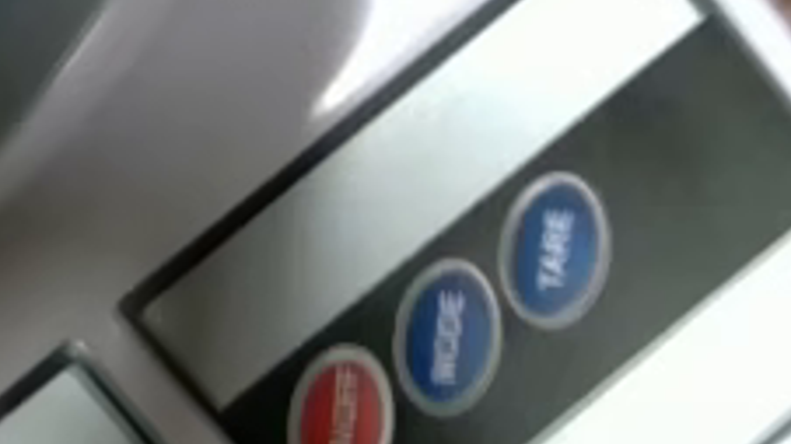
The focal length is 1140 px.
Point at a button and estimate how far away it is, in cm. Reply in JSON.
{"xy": [453, 319], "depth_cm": 11.9}
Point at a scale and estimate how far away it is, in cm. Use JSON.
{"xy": [435, 249], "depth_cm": 11.8}
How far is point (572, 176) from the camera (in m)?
0.118
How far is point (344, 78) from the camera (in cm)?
11.7
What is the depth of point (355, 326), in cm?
11.9
